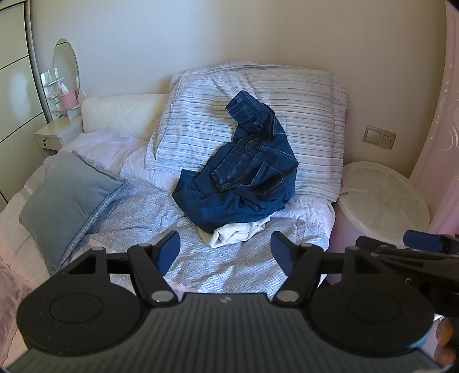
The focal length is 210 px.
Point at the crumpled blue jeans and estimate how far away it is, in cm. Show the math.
Position in the image: (241, 175)
Edge pixels: (203, 231), (279, 122)
Apparent size = √((279 - 203)² + (231 - 122)²) = 133 px
Actual size ≈ 40.6 cm
Depth = focal length · actual size / apparent size = 210 · 40.6 / 133 = 64.1 cm
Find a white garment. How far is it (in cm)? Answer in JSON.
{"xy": [238, 232], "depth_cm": 59.1}
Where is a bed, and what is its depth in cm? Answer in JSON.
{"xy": [138, 212], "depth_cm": 67.7}
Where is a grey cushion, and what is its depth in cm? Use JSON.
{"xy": [66, 198], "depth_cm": 57.0}
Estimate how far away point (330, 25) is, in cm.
62.3
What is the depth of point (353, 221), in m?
0.652
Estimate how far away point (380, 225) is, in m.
0.615
